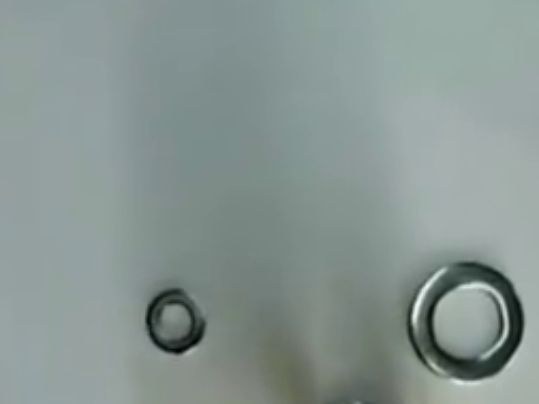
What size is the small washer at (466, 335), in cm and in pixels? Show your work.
Actual size: about 3.4 cm
Edges: (466, 263), (466, 381)
Size in the image = 381 - 263 = 118 px
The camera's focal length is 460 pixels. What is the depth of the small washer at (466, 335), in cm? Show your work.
Distance = focal length * actual size / size in the image = 460 * 3.4 / 118 = 13.3 cm
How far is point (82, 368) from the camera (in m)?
0.124
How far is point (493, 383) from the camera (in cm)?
12.3
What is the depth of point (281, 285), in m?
0.129
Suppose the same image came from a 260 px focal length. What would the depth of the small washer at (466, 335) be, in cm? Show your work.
Distance = focal length * actual size / size in the image = 260 * 3.4 / 118 = 7.5 cm
